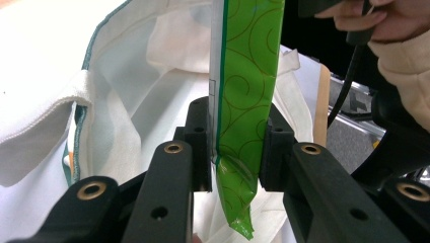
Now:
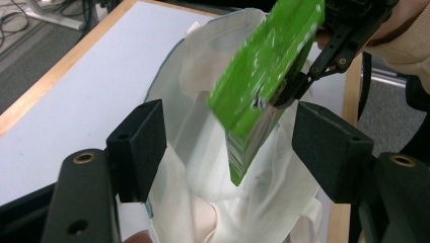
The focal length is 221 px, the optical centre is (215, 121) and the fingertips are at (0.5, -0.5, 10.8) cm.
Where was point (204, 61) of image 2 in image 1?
[182, 31]
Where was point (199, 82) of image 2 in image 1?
[171, 56]
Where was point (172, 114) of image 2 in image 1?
[132, 81]
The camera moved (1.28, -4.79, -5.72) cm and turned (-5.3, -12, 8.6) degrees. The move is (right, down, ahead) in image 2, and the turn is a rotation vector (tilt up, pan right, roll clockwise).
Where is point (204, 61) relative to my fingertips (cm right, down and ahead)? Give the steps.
Same point in image 1: (182, 31)
Lens distortion: small
With the camera's turn undone = (182, 31) rotated by (5.3, 12, -8.6) degrees = (213, 11)
Disparity in y = 11 − 61 = -50 px
Pixels from centre = 11 − 121 = -110 px
Depth = (focal length × move down − pixels from centre × move ahead) / disparity = (221 × (-4.79) − (-110) × (-5.72)) / (-50) = (-1058.59 − 629.2) / (-50) = -1687.79 / (-50) = 33.8 cm
Right of the camera = (x − centre x) × depth / focal length = (204 − 215) × 33.8 / 221 = -1.7 cm
Down from the camera = (y − centre y) × depth / focal length = (61 − 121) × 33.8 / 221 = -9.2 cm
Offset = (right, down, depth) − fingertips = (-1.7, -9.2, 33.8) − (0.5, -0.5, 10.8) = (-2.2, -8.7, 23.0) cm
Would the fingertips close on that exact spot? no
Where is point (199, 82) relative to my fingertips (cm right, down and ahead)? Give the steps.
Same point in image 1: (171, 56)
Lens distortion: small
With the camera's turn undone = (171, 56) rotated by (5.3, 12, -8.6) degrees = (206, 39)
Disparity in y = 39 − 82 = -43 px
Pixels from centre = 39 − 121 = -82 px
Depth = (focal length × move down − pixels from centre × move ahead) / disparity = (221 × (-4.79) − (-82) × (-5.72)) / (-43) = (-1058.59 − 469.04) / (-43) = -1527.63 / (-43) = 35.5 cm
Right of the camera = (x − centre x) × depth / focal length = (199 − 215) × 35.5 / 221 = -2.6 cm
Down from the camera = (y − centre y) × depth / focal length = (82 − 121) × 35.5 / 221 = -6.3 cm
Offset = (right, down, depth) − fingertips = (-2.6, -6.3, 35.5) − (0.5, -0.5, 10.8) = (-3.1, -5.8, 24.7) cm
Would the fingertips close on that exact spot? no
